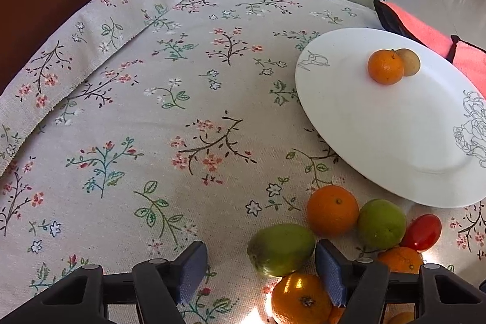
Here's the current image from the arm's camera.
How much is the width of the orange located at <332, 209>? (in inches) Maybe 1.2 in.
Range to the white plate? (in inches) Somewhere near 9.0 in.
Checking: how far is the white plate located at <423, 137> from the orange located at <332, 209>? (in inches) I get 4.9 in.
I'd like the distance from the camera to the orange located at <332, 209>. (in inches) Somewhere near 6.5 in.
